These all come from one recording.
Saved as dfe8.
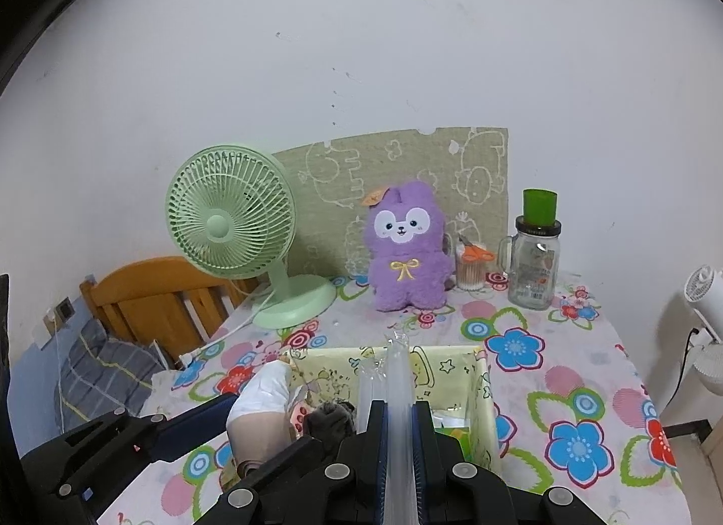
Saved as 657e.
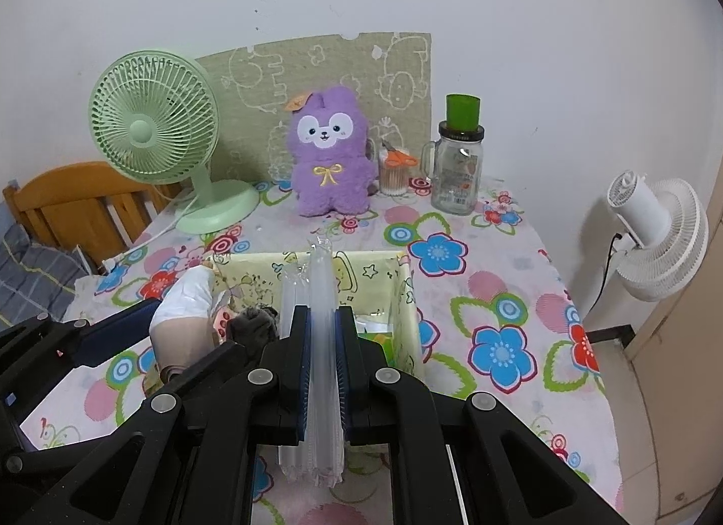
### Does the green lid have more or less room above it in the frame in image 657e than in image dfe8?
less

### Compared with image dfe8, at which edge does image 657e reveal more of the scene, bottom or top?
bottom

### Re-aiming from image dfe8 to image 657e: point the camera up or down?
down

